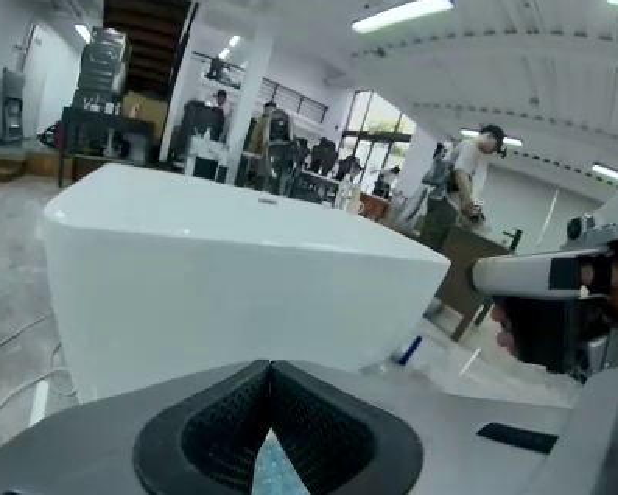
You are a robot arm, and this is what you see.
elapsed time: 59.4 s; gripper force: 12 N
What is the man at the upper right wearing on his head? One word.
Cap
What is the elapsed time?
The elapsed time is 59.4 s.
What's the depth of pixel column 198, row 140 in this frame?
2.36m
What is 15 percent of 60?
15 percent of 60 is 9.
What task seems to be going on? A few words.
Possibly handling or cleaning a bathtub
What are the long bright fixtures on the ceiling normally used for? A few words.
Lighting the room
